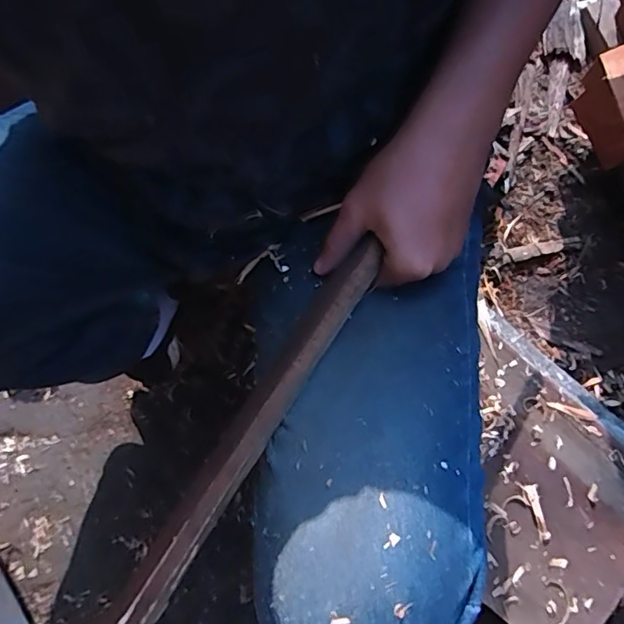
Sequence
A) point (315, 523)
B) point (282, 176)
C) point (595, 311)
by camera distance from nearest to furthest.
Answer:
point (315, 523) < point (282, 176) < point (595, 311)

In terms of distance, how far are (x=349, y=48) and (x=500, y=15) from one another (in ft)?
0.310

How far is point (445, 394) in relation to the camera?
308 mm

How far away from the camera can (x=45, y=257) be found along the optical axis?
434 mm

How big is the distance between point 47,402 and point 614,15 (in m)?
1.112

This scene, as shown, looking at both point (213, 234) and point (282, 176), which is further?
point (213, 234)

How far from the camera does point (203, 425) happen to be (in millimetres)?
907

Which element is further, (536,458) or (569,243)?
(569,243)

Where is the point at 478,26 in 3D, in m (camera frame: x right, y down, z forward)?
(0.092, -0.158, 0.272)

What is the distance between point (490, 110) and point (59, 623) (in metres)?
0.840

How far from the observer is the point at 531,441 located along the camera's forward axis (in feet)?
2.311

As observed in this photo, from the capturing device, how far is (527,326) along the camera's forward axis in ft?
2.714

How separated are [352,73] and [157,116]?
115mm

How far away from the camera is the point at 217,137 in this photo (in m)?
0.304

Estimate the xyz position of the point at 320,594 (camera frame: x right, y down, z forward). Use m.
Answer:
(0.005, 0.132, 0.257)

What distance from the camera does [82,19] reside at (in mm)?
242

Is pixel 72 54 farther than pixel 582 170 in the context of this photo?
No

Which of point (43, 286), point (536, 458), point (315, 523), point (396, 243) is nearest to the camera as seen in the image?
point (315, 523)

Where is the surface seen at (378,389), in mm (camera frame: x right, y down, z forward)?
(39, 44, 302)

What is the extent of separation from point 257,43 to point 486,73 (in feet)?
0.455

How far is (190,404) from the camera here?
35.83 inches

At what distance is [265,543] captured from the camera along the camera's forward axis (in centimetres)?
29.2

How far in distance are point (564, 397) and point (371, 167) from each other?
56.5 centimetres
